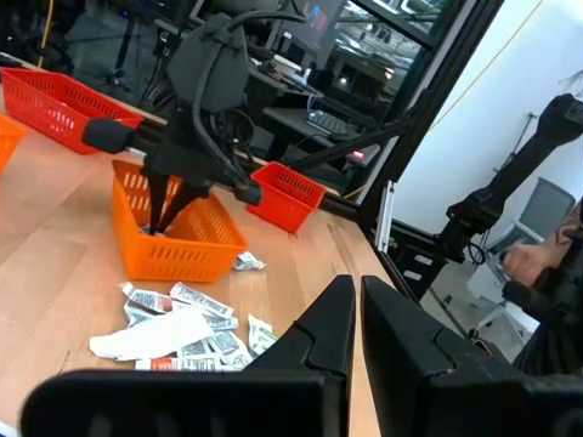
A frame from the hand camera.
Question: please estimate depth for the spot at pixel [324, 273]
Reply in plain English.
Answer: The camera is 0.557 m from the spot at pixel [324, 273].

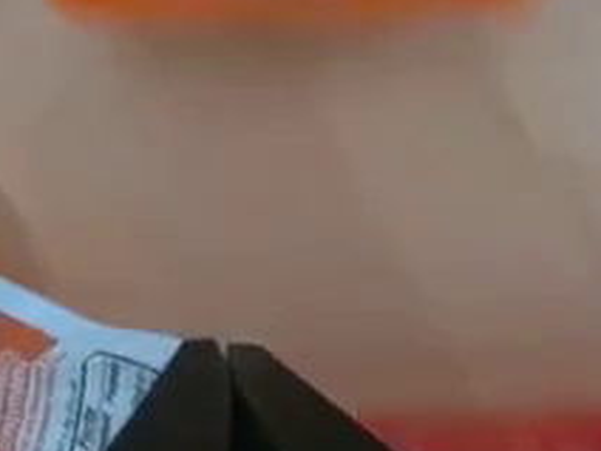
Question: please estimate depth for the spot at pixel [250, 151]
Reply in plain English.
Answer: The camera is 0.281 m from the spot at pixel [250, 151].

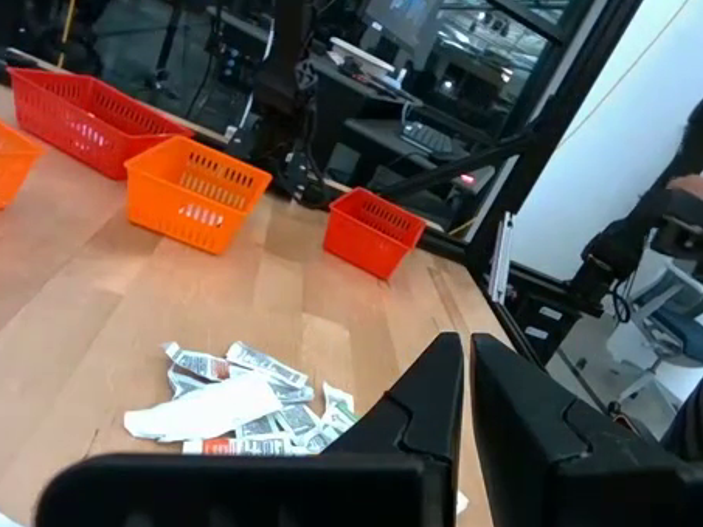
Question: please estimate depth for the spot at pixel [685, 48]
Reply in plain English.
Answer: The camera is 2.240 m from the spot at pixel [685, 48].

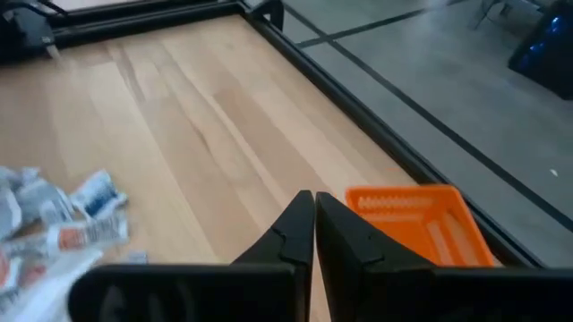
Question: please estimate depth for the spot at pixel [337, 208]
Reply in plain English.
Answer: The camera is 0.087 m from the spot at pixel [337, 208].

